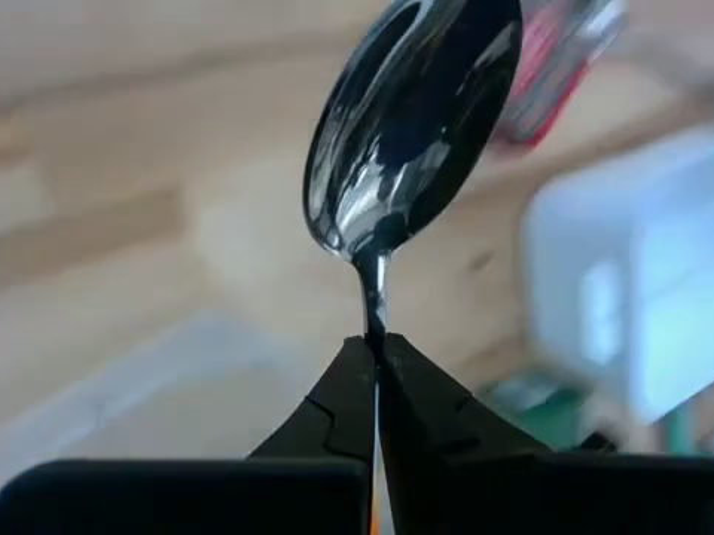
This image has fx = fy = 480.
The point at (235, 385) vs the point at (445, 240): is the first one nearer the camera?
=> yes
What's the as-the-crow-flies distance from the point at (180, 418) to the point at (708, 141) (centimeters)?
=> 35.8
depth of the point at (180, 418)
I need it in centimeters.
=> 23.9
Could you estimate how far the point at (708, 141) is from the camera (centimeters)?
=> 31.8
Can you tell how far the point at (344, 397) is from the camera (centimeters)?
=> 7.5
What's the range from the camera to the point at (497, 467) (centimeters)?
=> 4.6
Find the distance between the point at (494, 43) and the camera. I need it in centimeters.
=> 10.6
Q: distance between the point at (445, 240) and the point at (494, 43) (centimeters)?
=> 18.9
